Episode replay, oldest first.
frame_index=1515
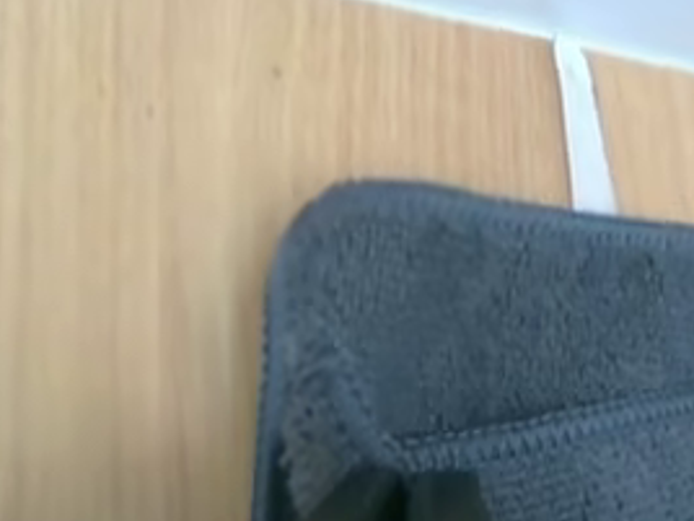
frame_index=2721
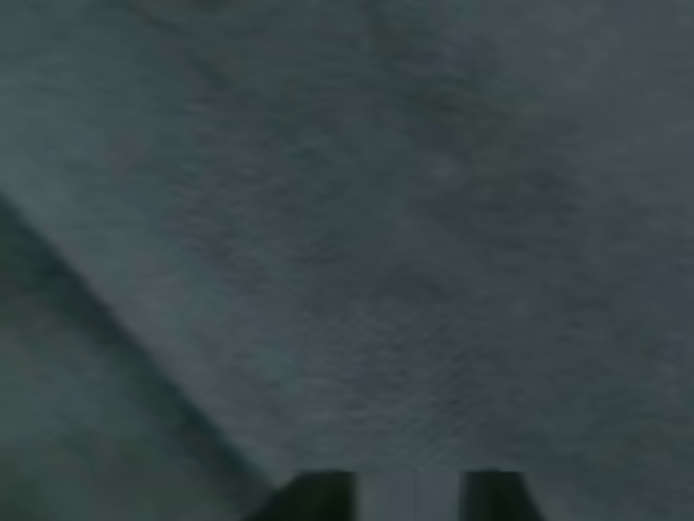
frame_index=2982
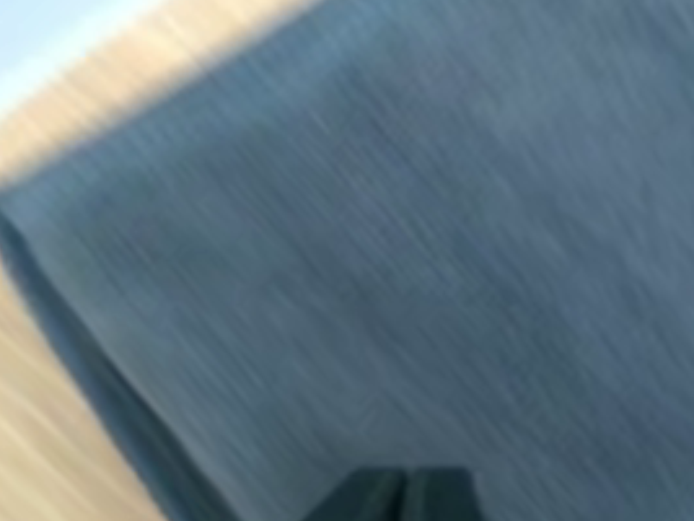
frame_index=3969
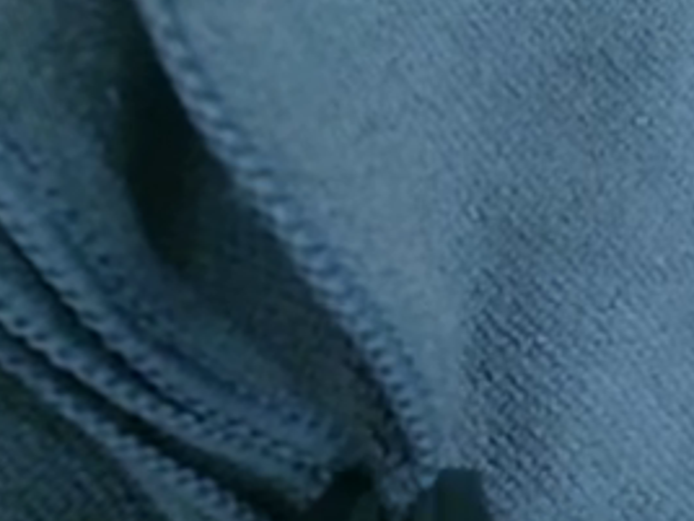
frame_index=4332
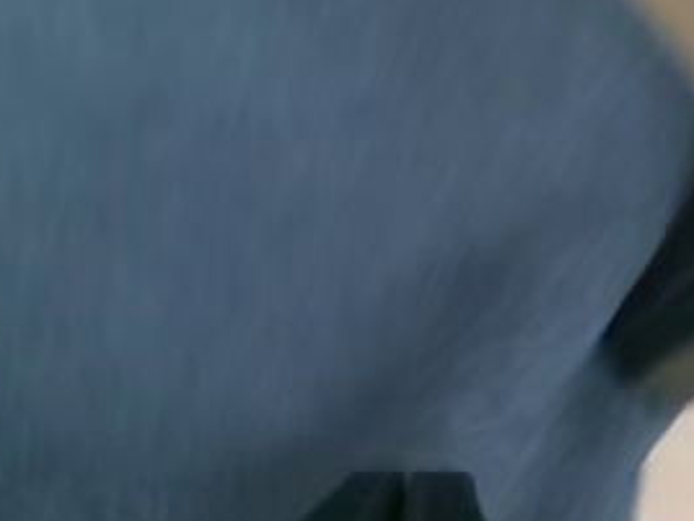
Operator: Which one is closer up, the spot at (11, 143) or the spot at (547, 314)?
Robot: the spot at (11, 143)
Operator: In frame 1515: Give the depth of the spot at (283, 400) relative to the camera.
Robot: about 5.8 in
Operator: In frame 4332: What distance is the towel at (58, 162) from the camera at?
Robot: about 5.5 in
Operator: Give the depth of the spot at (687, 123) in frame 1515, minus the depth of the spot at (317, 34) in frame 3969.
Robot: 2.2 in
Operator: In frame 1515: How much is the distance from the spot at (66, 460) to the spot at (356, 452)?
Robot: about 1.5 in
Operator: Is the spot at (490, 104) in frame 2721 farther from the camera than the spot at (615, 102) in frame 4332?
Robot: yes
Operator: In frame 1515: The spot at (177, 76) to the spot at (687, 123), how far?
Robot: about 4.2 in
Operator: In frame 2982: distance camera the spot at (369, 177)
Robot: about 6.6 in
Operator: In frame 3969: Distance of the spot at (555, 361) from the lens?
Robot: about 5.9 in
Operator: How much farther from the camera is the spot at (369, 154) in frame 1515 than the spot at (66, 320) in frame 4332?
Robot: 1.4 in
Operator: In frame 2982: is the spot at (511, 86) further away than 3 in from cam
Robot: yes
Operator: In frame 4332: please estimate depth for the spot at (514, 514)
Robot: about 6.2 in
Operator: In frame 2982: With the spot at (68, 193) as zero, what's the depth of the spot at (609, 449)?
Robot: about -0.9 in
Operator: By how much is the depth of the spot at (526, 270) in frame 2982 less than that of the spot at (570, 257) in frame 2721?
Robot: 1.7 in
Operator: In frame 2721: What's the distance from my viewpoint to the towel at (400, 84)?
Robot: about 8.5 in
